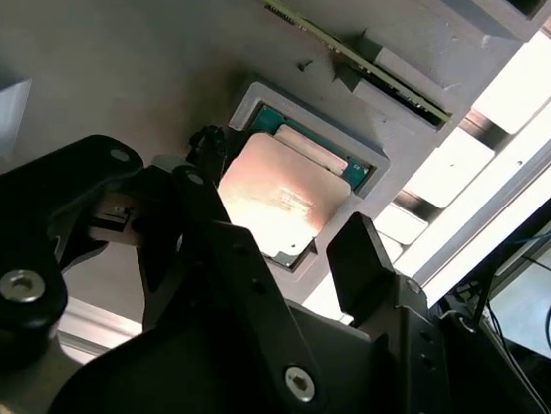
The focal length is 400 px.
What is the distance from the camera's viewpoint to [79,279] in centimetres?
18.0

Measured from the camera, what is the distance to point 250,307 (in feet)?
0.250

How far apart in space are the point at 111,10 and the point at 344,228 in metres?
0.110

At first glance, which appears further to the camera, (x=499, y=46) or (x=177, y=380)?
(x=499, y=46)

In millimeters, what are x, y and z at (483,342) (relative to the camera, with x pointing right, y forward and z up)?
(55, 106, -36)

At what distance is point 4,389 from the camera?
56mm

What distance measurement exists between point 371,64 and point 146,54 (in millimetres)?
74

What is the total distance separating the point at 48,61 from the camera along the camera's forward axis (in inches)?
5.21

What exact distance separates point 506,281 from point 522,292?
0.072 m

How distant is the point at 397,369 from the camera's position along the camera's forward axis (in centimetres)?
8.2

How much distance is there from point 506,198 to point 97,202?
166 millimetres

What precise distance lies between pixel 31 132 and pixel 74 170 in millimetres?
72

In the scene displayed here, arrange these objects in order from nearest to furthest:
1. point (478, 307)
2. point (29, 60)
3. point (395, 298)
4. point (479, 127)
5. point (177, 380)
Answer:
point (177, 380) < point (395, 298) < point (29, 60) < point (479, 127) < point (478, 307)

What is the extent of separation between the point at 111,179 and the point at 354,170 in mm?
85

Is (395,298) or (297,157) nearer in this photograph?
(395,298)

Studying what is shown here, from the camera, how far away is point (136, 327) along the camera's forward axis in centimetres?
20.6

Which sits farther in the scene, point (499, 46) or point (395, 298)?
point (499, 46)

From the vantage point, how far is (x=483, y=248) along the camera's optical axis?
7.45 inches

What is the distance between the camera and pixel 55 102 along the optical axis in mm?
139

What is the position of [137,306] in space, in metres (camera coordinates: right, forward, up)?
(-0.068, 0.191, -0.049)

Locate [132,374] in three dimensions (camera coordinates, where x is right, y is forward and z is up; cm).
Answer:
(-2.3, 6.1, -2.7)

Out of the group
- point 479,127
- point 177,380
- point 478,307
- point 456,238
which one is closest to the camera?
point 177,380

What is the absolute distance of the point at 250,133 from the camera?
135 mm
